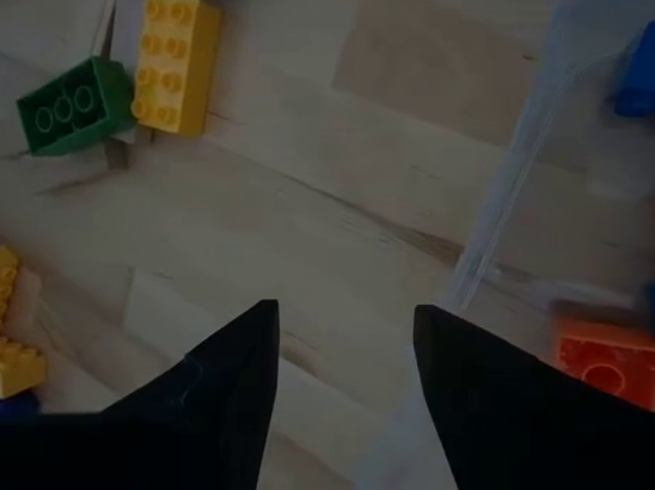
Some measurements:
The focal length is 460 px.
what depth is the yellow studded brick at (177, 62) at
Options: 22 inches | 14 inches | 9 inches | 35 inches
=> 9 inches
Quick one: is the green studded brick at (73, 110) under 2 inches wide?
Options: Yes | No
=> Yes
What depth would a depth sensor at the camera report for the green studded brick at (73, 110)?
Options: 6 inches | 14 inches | 9 inches
=> 9 inches
the depth at the small orange studded brick at (610, 362)?
Options: 6 inches | 3 inches | 13 inches
=> 6 inches
